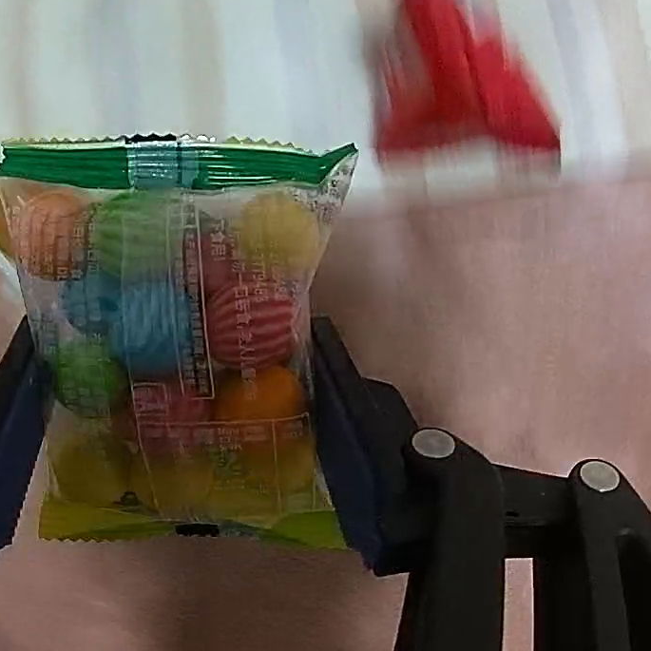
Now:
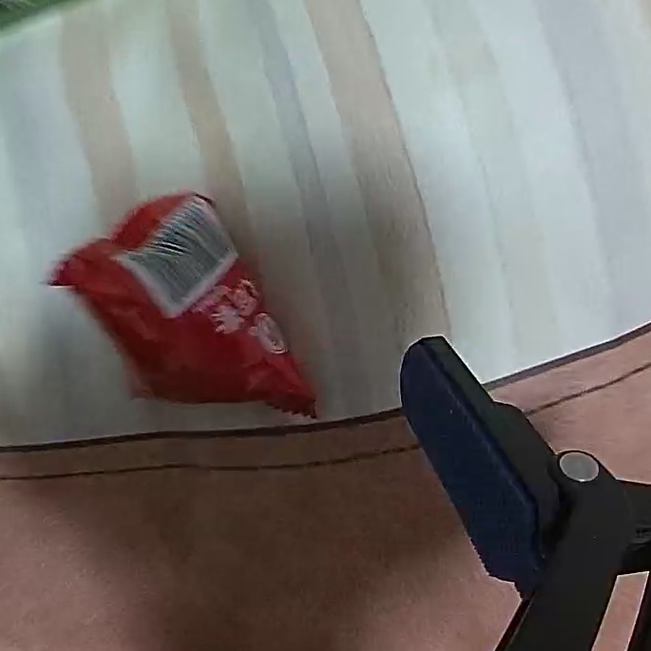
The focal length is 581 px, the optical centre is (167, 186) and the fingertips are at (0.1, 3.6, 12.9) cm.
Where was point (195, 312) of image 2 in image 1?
[489, 49]
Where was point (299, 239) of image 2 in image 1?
[544, 25]
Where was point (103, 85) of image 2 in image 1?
out of view
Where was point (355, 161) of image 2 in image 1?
out of view
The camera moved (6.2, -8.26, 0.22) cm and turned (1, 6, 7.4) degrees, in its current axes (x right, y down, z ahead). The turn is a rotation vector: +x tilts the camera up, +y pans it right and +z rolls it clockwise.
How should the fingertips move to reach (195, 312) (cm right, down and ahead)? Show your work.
In image 1: (489, 49)
Lens distortion: too large to triangulate
Depth by eye ≈ 15.3 cm
Right of the camera = (x − centre x) × depth ÷ focal length = (195 − 167) × 15.3 ÷ 581 = 0.7 cm
Down from the camera = (y − centre y) × depth ÷ focal length = (312 − 186) × 15.3 ÷ 581 = 3.3 cm
From the fingertips = (right, down, depth) − fingertips = (0.7, 3.3, 15.3) − (0.1, 3.6, 12.9) = (0.6, -0.3, 2.4) cm
Between the fingers? no
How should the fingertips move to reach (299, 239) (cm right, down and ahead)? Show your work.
In image 1: (544, 25)
Lens distortion: too large to triangulate
Depth by eye ≈ 17.4 cm
Right of the camera = (x − centre x) × depth ÷ focal length = (299 − 167) × 17.4 ÷ 581 = 4.0 cm
Down from the camera = (y − centre y) × depth ÷ focal length = (239 − 186) × 17.4 ÷ 581 = 1.6 cm
From the fingertips = (right, down, depth) − fingertips = (4.0, 1.6, 17.4) − (0.1, 3.6, 12.9) = (3.9, -2.0, 4.5) cm
Between the fingers? no
